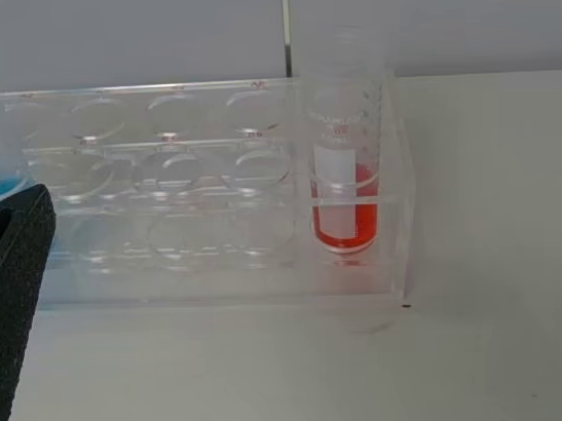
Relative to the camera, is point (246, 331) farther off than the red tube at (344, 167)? Yes.
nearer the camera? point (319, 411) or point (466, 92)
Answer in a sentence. Point (319, 411) is closer to the camera.
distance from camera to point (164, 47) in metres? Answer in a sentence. I'd say 0.422 meters.
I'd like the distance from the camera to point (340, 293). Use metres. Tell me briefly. Roughly 0.349 meters.
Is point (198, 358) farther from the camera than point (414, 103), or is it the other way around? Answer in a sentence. Point (414, 103) is farther.
